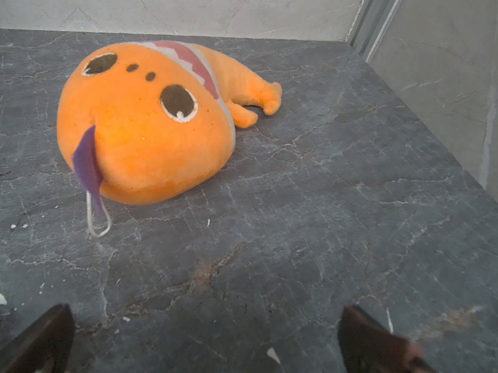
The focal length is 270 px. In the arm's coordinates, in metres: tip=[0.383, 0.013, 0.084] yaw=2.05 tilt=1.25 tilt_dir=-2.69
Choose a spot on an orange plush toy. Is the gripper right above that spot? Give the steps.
Orange plush toy: at (145, 127)
Spot straight below the gripper: (201, 365)
Gap right in the image ≈ -0.038 m
Gap up in the image ≈ 0.084 m
Image right, in the arm's axes = (cos(yaw), sin(yaw)) = (cos(2.05), sin(2.05)) = (-0.461, 0.887)
Image up, in the arm's axes = (-sin(yaw), cos(yaw)) = (-0.887, -0.461)
Move = gap right × image right + gap up × image up = -0.038 × (-0.461, 0.887) + 0.084 × (-0.887, -0.461) = (-0.057, -0.072) m
Target = tip + move = (0.383, 0.013) + (-0.057, -0.072) = (0.326, -0.059) m
Distance to move = √((-0.057)² + (-0.072)²) = 0.092 m
Lined up (within 0.02 m)? 0.092 ≥ 0.02, so no
